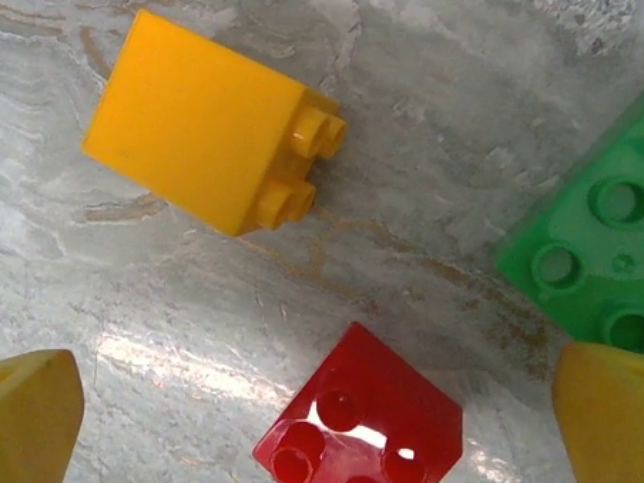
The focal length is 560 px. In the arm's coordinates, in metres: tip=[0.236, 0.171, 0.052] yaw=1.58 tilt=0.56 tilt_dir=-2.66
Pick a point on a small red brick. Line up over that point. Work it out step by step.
Small red brick: pixel (361, 432)
Where the gripper would land: (354, 333)
Gap right in the image ≈ 0.003 m
Gap up in the image ≈ -0.018 m
Image right, in the arm's axes = (cos(yaw), sin(yaw)) = (cos(1.58), sin(1.58)) = (-0.009, 1.000)
Image up, in the arm's axes = (-sin(yaw), cos(yaw)) = (-1.000, -0.009)
Move = gap right × image right + gap up × image up = 0.003 × (-0.009, 1.000) + (-0.018) × (-1.000, -0.009) = (0.018, 0.003) m
New position = tip + move = (0.236, 0.171) + (0.018, 0.003) = (0.254, 0.174) m
Length of the move = √(0.018² + 0.003²) = 0.018 m
Lined up already (within 0.02 m)? 0.018 < 0.02, so yes
